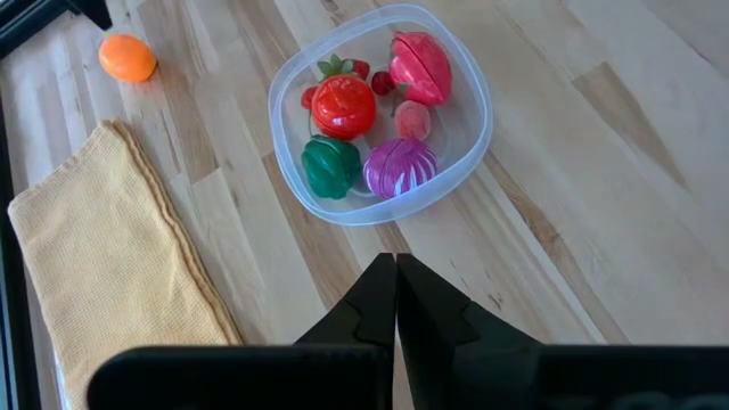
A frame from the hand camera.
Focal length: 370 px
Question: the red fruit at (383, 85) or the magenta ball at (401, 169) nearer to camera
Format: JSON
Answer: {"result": "magenta ball"}

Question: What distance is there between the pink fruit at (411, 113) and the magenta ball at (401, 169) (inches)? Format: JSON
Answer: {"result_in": 2.0}

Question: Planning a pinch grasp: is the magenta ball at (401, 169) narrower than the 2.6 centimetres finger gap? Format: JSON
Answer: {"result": false}

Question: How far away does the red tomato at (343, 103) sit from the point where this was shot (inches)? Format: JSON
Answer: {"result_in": 11.2}

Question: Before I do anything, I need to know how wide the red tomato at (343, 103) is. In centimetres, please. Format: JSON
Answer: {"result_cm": 4.9}

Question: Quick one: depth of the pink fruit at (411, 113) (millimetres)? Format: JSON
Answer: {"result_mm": 288}

